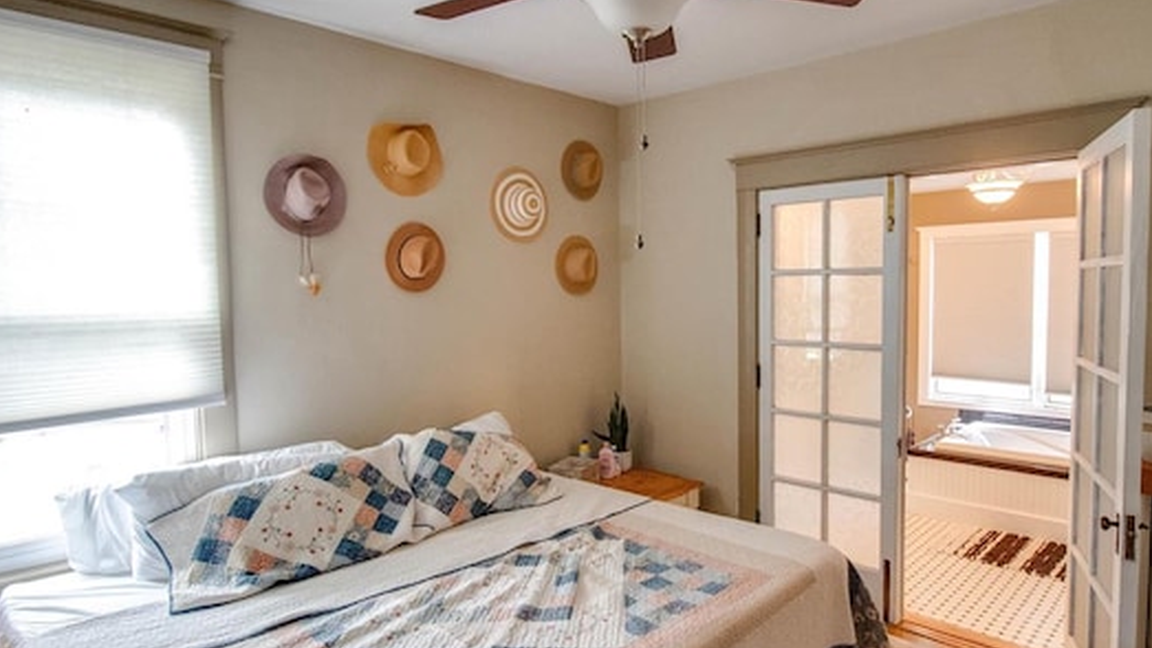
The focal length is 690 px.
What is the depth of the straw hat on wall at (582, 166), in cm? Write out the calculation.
Endpoints: (582, 139), (582, 201)
True size ≈ 31.8 cm
Apparent size = 201 - 139 = 62 px
Depth = focal length * true size / apparent size = 690 * 31.8 / 62 = 353.9 cm
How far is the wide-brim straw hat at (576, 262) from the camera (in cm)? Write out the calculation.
Endpoints: (576, 235), (576, 296)
True size ≈ 31.8 cm
Apparent size = 296 - 235 = 61 px
Depth = focal length * true size / apparent size = 690 * 31.8 / 61 = 359.7 cm
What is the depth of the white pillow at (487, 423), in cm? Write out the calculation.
Endpoints: (453, 426), (513, 433)
True size ≈ 25.3 cm
Apparent size = sqrt((513 - 453)^2 + (433 - 426)^2) = 60 px
Depth = focal length * true size / apparent size = 690 * 25.3 / 60 = 290.9 cm
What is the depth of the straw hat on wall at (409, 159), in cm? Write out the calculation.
Endpoints: (367, 159), (442, 159)
True size ≈ 30.4 cm
Apparent size = 442 - 367 = 75 px
Depth = focal length * true size / apparent size = 690 * 30.4 / 75 = 279.7 cm
